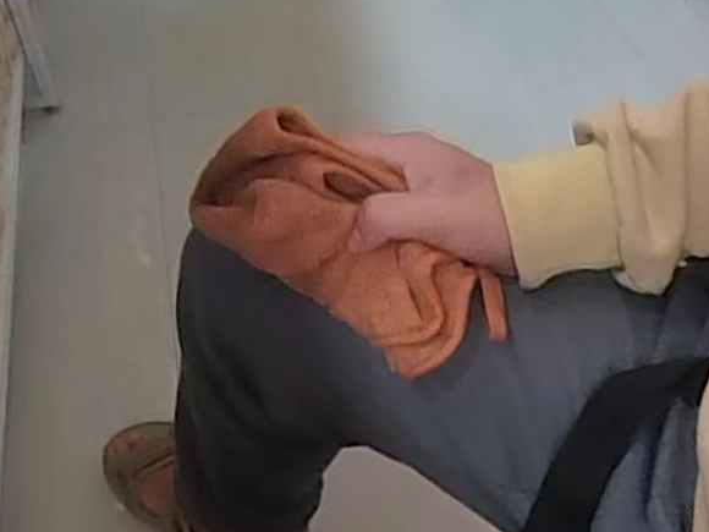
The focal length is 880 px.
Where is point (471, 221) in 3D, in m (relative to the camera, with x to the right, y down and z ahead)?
(0.057, -0.022, 0.427)

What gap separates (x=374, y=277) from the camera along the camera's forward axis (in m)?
0.428

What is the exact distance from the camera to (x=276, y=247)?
16.85 inches

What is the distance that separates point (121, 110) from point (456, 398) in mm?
1018

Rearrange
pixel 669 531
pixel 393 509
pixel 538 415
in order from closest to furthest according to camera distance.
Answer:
pixel 669 531
pixel 538 415
pixel 393 509

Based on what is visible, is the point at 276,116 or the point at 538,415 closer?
the point at 276,116

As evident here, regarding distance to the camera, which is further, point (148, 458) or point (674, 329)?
point (148, 458)

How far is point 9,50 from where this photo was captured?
1169 mm

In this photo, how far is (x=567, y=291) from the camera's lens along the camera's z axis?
47.8 cm

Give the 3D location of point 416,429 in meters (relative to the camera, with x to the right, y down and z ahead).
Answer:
(0.035, 0.093, 0.500)

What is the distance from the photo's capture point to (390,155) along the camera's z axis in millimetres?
455

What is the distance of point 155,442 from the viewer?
2.918 ft

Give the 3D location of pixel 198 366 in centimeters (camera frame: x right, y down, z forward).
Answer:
(-10.0, 6.5, 57.1)

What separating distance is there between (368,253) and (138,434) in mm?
554

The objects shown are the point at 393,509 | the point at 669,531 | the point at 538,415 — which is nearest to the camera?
the point at 669,531

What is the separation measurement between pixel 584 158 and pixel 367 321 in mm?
137

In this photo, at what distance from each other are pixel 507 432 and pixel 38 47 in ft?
3.180

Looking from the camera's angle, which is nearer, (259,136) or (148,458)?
(259,136)

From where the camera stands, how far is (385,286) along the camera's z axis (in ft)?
1.388

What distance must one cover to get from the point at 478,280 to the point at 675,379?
10.9 cm

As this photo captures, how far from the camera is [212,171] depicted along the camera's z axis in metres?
0.461

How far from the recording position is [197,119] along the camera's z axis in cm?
142.4
